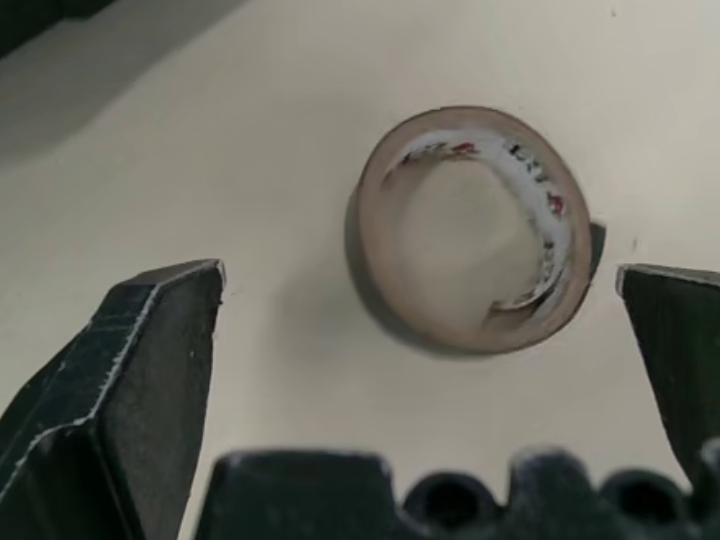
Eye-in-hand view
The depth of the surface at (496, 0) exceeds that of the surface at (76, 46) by 0.024 m.
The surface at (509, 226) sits 0.140 m from the camera.
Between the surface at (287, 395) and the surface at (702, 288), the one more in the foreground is the surface at (702, 288).
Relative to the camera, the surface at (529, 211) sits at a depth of 0.142 m.
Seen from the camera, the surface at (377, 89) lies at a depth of 0.144 m.
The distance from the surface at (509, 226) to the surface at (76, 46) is 0.097 m.
